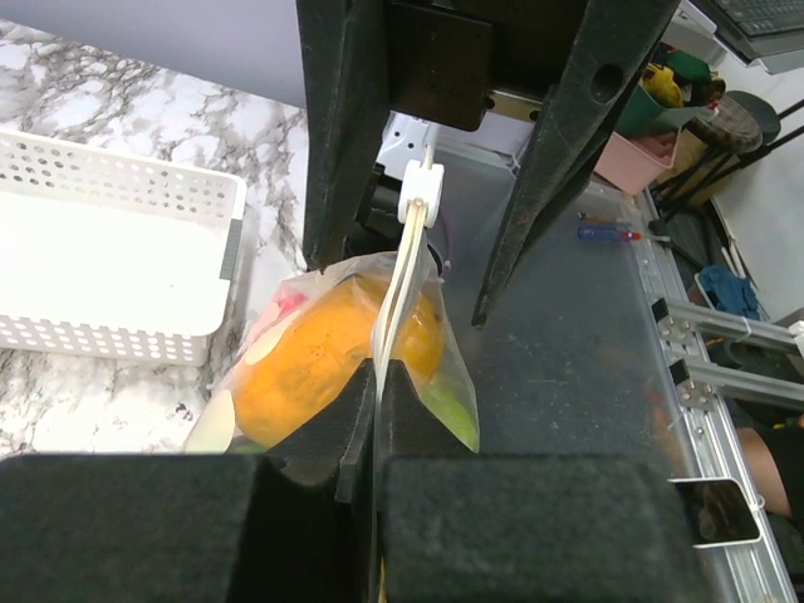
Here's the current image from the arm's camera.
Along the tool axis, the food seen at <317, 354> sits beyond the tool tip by 1.6 centimetres.
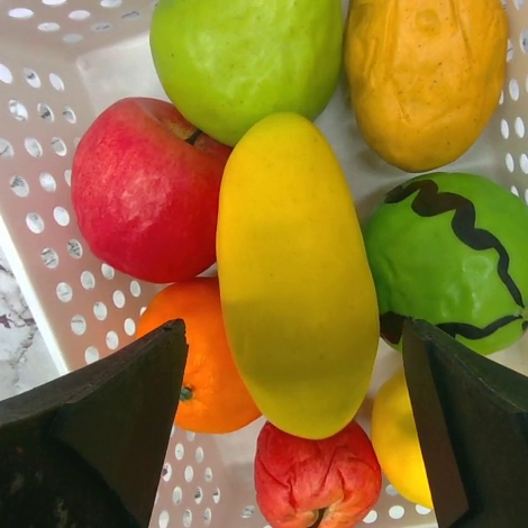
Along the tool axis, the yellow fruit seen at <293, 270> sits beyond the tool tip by 1.0 centimetres.
